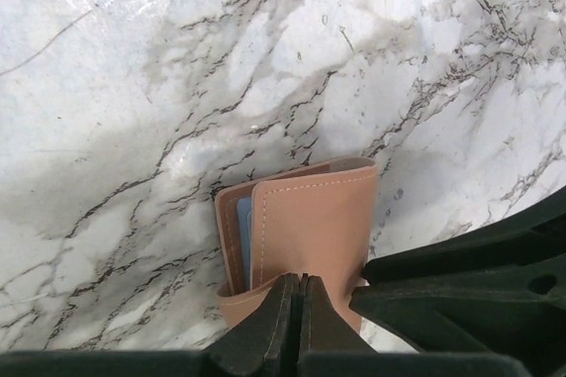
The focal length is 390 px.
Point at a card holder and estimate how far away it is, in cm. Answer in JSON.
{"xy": [312, 211], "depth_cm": 15.4}
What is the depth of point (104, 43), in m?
0.115
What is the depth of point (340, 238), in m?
0.171
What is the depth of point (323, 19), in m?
0.157
